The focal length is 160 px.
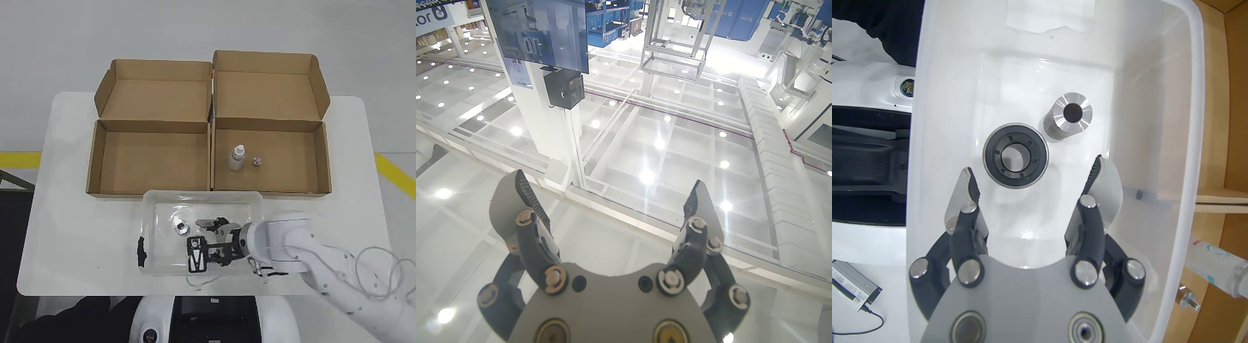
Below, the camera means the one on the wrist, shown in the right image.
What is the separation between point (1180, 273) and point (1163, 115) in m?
0.13

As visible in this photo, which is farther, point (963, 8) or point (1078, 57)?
point (1078, 57)

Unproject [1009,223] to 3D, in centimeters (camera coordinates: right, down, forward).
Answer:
(-3.2, 7.2, 19.1)

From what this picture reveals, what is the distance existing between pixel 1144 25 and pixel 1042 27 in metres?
0.10

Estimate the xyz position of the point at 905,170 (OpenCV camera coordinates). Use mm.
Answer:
(-400, 18, 469)

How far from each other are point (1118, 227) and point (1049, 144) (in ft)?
0.42

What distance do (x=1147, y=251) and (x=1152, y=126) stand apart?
0.11 m

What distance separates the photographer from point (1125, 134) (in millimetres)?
176

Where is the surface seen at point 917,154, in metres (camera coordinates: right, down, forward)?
(-0.076, -0.006, 0.099)

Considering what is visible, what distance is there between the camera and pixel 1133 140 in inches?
6.41

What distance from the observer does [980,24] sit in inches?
5.59

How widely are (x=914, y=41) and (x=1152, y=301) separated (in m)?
0.59

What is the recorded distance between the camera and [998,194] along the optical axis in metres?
0.19

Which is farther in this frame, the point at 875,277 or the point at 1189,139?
the point at 875,277

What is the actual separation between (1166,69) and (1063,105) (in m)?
0.10

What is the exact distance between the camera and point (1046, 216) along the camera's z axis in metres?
0.20

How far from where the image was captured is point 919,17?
0.31m

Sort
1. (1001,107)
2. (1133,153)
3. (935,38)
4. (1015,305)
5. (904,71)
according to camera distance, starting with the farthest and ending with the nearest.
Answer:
(904,71) → (1001,107) → (1133,153) → (935,38) → (1015,305)

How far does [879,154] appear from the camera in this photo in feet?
1.46

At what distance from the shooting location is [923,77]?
3.79 inches

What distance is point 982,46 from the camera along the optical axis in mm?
171

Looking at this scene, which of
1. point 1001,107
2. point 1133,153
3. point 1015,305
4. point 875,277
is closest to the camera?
point 1015,305

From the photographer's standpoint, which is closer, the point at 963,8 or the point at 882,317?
the point at 963,8
